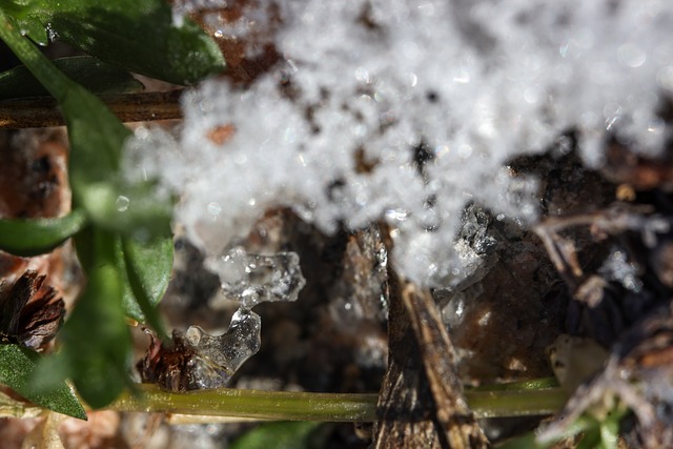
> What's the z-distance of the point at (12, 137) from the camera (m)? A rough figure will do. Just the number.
0.07
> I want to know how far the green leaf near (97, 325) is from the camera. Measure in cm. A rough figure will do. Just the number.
5
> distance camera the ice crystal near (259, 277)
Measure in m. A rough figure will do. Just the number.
0.06
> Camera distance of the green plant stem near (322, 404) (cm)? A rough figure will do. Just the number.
6
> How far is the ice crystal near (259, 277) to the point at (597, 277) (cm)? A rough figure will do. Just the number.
2
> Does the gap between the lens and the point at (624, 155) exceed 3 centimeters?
Yes
